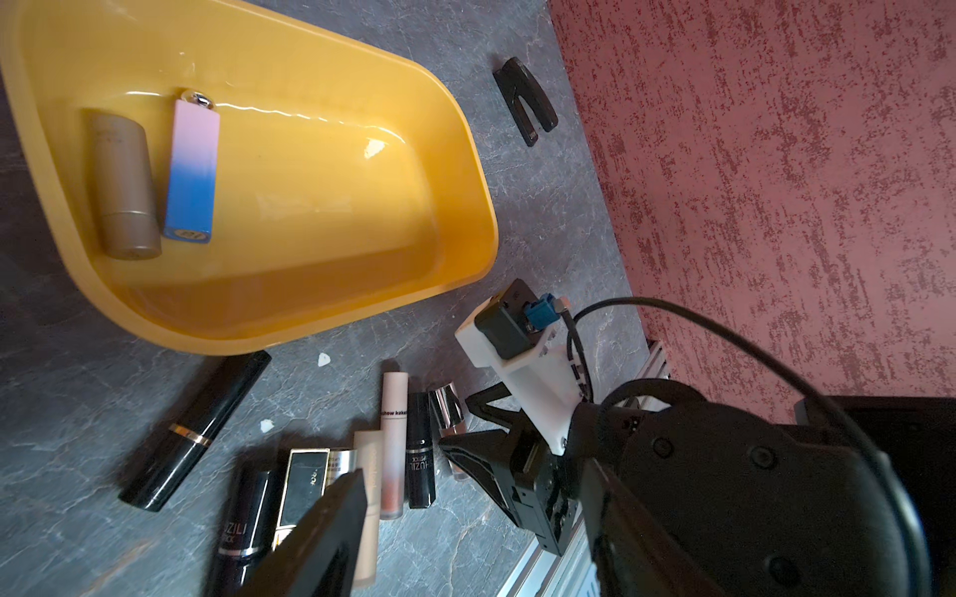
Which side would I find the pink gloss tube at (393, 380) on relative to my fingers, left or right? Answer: Left.
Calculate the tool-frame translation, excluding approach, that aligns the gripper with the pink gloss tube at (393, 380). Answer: Left by 6.0cm and down by 7.7cm.
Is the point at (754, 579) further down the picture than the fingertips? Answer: Yes.
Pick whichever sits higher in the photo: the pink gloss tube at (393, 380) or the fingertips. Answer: The pink gloss tube at (393, 380).
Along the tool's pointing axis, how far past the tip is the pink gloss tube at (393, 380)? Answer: 13.4cm.
